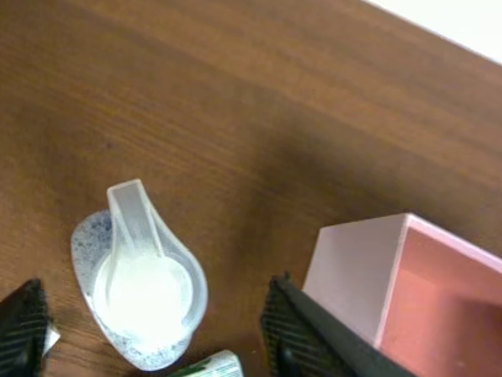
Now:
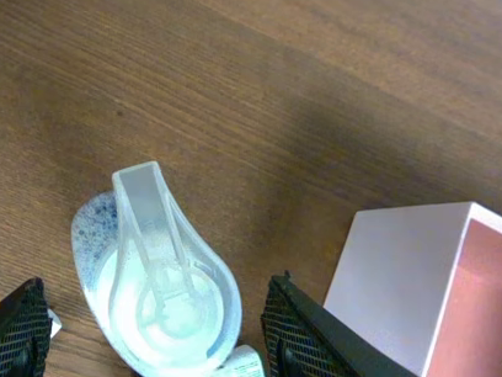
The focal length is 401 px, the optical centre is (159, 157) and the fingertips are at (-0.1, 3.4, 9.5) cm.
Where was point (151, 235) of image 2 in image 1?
[139, 242]
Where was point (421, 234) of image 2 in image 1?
[370, 243]
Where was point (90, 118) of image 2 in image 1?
[83, 150]
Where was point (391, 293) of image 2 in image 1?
[348, 296]
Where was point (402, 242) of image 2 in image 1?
[356, 251]
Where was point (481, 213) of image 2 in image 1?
[418, 223]
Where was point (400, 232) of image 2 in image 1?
[354, 242]
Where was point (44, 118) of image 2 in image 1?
[43, 151]
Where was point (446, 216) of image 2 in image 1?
[389, 226]
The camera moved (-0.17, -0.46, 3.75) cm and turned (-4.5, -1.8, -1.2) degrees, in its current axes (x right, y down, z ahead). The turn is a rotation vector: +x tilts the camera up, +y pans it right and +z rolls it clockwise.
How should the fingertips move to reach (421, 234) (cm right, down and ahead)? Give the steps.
Same point in image 1: (370, 243)
Lens distortion: small
With the camera's turn undone = (370, 243) rotated by (4.5, 1.8, 1.2) degrees = (382, 216)
Parallax in x = 382 - 421 = -39 px
Pixels from centre = 382 - 159 = 223 px
Depth = (focal length * move right - pixels from centre * move ahead) / parallax = (401 * (-0.17) - 223 * 3.75) / (-39) = (-68.17 - 836.25) / (-39) = -904.42 / (-39) = 23.2 cm
Right of the camera ~ 15.4 cm
Down from the camera ~ 4.5 cm
Offset = (right, down, depth) - fingertips = (15.4, 4.5, 23.2) - (-0.1, 3.4, 9.5) = (15.5, 1.1, 13.7) cm
Would the fingertips close on that exact spot? no
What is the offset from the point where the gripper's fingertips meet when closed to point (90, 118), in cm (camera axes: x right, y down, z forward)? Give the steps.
Same point in image 1: (83, 150)
Lens distortion: small
With the camera's turn undone = (83, 150) rotated by (4.5, 1.8, 1.2) degrees = (96, 117)
Parallax in x = 96 - 90 = 6 px, too small to triangulate
Depth ~ 27.9 cm
Right of the camera = (x - centre x) * depth / focal length = (90 - 159) * 27.9 / 401 = -4.8 cm
Down from the camera = (y - centre y) * depth / focal length = (118 - 157) * 27.9 / 401 = -2.7 cm
Offset = (right, down, depth) - fingertips = (-4.8, -2.7, 27.9) - (-0.1, 3.4, 9.5) = (-4.7, -6.1, 18.4) cm
Would the fingertips close on that exact spot? no
